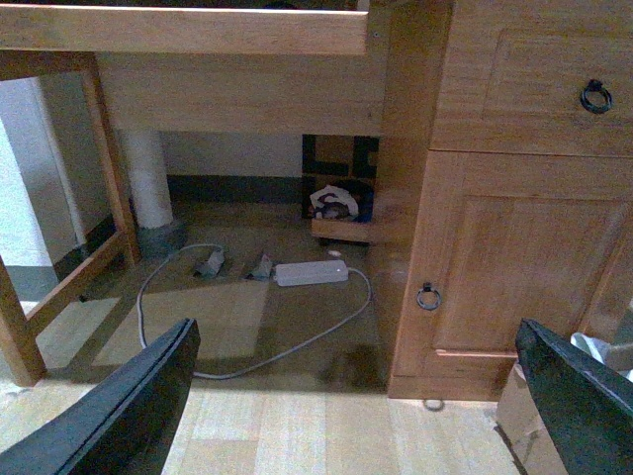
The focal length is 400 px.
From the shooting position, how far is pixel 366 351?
2.907 ft

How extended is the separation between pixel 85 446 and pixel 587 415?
0.092 meters

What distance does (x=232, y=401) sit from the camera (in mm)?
784

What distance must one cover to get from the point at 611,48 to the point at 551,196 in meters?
0.196

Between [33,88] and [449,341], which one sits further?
[33,88]

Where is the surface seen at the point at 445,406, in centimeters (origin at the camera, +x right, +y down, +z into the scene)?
(25.3, 32.3, 77.2)

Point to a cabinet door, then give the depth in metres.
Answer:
[504, 256], 0.617 metres

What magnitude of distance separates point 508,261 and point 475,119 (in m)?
0.237

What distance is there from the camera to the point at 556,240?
0.598 metres

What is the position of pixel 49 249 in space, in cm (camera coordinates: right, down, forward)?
(-62.7, 1.8, 91.7)

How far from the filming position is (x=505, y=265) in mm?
626

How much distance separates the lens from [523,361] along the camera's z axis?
0.098 meters

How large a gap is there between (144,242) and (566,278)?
1.025m

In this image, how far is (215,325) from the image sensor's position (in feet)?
3.106

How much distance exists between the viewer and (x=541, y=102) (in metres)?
0.510

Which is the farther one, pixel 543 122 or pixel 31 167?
pixel 31 167

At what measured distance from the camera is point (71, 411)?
6.7 cm

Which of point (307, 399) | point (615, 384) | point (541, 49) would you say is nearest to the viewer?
point (615, 384)
